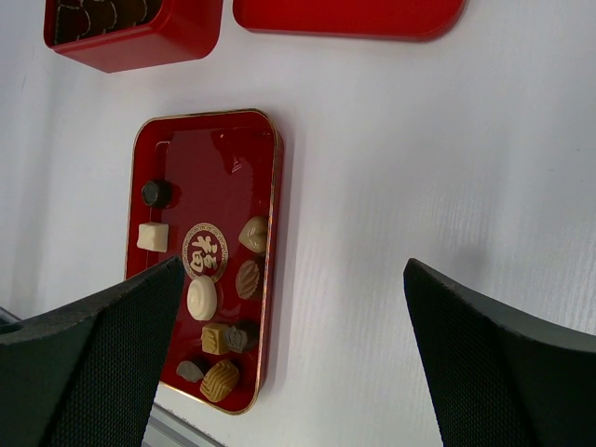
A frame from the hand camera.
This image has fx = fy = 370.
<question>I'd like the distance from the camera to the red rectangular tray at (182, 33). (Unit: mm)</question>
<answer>299 millimeters.</answer>
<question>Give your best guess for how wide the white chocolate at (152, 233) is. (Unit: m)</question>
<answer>0.026 meters.</answer>
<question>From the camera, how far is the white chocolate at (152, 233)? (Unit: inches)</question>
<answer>13.4 inches.</answer>
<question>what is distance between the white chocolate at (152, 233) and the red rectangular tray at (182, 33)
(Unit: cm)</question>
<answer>17.7 centimeters.</answer>
